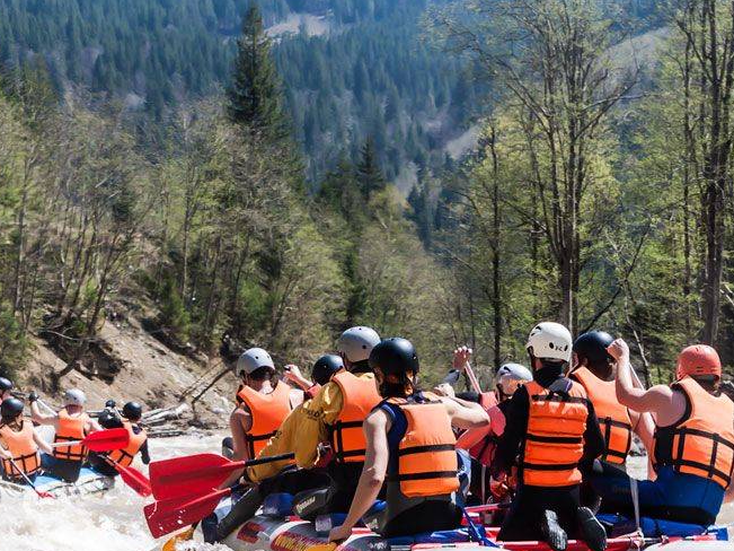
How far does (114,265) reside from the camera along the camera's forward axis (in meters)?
38.4

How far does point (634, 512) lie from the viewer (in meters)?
7.52

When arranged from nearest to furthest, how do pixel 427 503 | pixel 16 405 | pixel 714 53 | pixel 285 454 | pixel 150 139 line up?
pixel 427 503 < pixel 285 454 < pixel 16 405 < pixel 714 53 < pixel 150 139

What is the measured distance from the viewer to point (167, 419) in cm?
3045

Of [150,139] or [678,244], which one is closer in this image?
[678,244]

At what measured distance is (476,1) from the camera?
2545 centimetres

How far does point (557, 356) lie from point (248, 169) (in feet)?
133

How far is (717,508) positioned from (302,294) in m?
39.1

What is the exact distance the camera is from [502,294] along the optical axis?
35.9 meters

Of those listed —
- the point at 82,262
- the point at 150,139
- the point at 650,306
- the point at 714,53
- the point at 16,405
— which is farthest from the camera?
the point at 150,139

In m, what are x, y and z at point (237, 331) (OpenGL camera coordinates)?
(-5.80, -2.50, -47.21)

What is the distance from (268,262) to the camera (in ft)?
157

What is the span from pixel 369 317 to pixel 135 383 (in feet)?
65.6

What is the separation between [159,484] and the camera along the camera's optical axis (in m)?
8.65

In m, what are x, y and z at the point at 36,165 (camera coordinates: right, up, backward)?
(-10.51, 3.51, -33.35)

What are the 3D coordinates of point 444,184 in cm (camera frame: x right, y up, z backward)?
(258, 302, -3592)

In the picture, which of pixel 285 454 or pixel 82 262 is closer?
pixel 285 454

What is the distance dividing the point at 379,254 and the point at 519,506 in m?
51.3

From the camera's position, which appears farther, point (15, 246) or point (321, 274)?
point (321, 274)

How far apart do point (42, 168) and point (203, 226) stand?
1131 centimetres

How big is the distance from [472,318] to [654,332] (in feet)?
41.8

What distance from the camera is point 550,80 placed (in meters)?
26.0

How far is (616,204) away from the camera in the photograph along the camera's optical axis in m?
30.3
